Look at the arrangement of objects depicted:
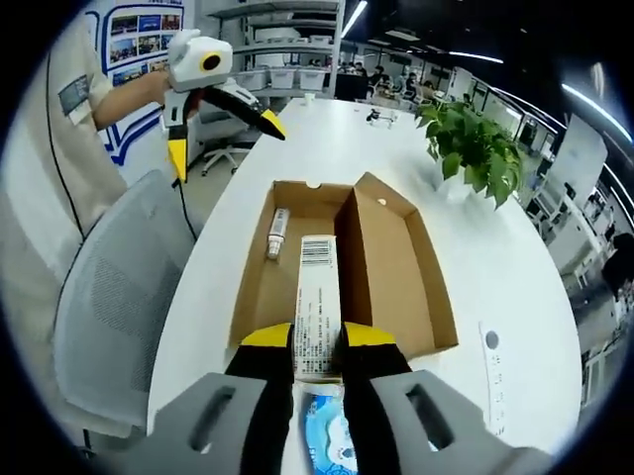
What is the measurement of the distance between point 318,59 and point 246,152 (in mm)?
4157

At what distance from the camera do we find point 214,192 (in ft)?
5.54

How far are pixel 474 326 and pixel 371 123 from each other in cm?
102.8

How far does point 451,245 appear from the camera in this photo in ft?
1.38

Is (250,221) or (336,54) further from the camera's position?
(336,54)

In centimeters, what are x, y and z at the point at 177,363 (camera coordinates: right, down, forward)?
(-21.2, 19.7, 21.7)

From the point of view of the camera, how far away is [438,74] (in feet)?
13.18

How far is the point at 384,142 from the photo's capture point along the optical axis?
0.80 meters

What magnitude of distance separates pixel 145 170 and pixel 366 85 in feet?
8.79

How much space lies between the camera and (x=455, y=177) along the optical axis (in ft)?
1.60

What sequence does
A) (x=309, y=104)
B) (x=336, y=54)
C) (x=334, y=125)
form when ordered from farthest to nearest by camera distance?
(x=336, y=54), (x=309, y=104), (x=334, y=125)

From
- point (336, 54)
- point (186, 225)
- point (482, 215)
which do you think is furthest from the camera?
point (336, 54)

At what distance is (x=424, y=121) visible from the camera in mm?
495

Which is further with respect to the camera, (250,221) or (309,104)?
(309,104)

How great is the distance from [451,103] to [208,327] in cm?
75.8

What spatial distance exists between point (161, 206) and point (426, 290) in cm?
50.8

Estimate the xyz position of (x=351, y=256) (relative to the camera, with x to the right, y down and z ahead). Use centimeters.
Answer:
(5.4, 3.7, 33.2)

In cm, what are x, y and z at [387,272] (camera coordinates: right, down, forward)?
(10.0, 5.6, 28.5)

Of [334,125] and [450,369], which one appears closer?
[450,369]

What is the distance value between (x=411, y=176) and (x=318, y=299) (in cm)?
61.5

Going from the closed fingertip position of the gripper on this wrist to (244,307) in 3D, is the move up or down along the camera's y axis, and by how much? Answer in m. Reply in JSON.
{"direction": "down", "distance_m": 0.036}

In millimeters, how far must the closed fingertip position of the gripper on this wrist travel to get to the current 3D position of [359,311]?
141

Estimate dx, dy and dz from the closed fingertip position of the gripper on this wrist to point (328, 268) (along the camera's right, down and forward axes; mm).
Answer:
(-4, -30, 26)

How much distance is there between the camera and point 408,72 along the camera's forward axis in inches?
170.70

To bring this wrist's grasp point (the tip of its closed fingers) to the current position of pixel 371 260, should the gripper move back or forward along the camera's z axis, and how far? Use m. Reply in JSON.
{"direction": "forward", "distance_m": 0.149}

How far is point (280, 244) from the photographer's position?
1.186ft

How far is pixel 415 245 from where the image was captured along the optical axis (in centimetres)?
38.4
